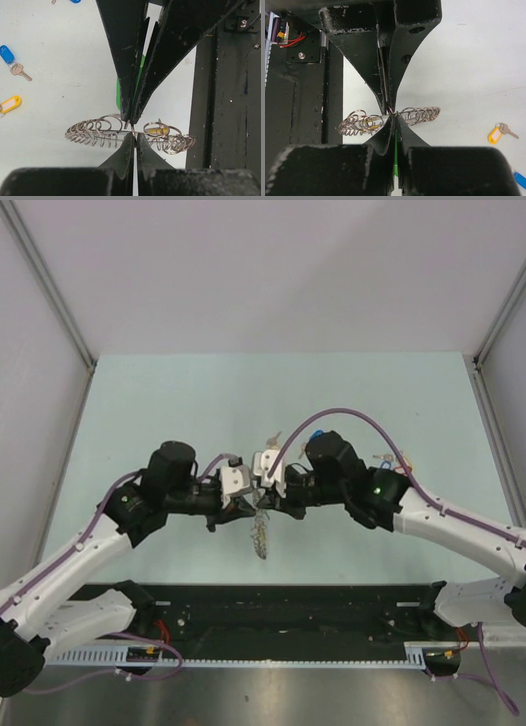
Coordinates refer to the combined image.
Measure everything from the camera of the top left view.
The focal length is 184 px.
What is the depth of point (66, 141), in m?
0.336
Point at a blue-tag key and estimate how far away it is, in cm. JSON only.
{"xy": [7, 55], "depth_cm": 37.3}
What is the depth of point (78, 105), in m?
0.352
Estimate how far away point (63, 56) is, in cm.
37.8
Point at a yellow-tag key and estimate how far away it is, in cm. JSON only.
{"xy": [9, 104], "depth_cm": 35.0}
